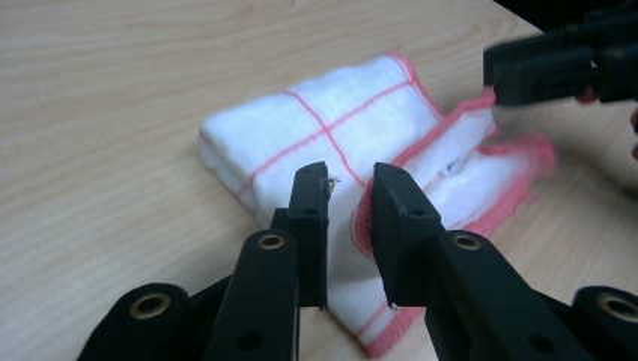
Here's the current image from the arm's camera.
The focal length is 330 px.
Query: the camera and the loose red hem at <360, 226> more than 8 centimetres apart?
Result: yes
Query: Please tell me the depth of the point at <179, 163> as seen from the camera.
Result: around 16.4 centimetres
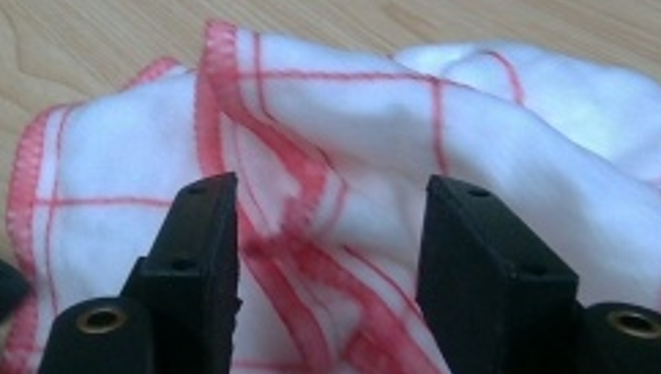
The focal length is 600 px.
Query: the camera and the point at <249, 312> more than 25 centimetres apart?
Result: no
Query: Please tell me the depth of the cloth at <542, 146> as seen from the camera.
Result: around 11.0 centimetres
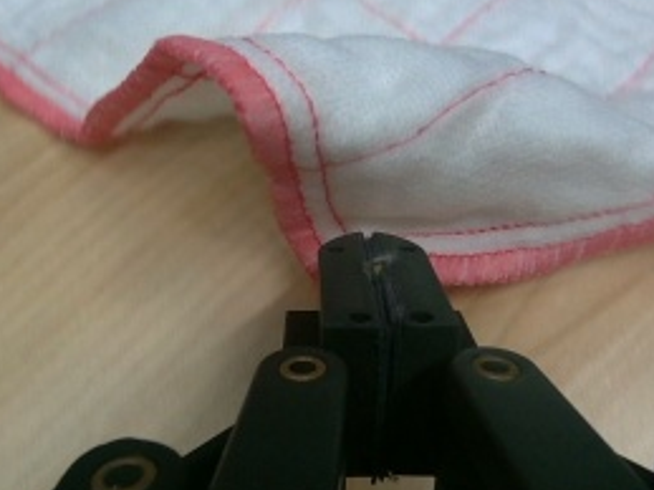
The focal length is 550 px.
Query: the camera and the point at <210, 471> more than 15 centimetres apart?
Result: no
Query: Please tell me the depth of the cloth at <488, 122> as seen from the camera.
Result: around 12.1 centimetres
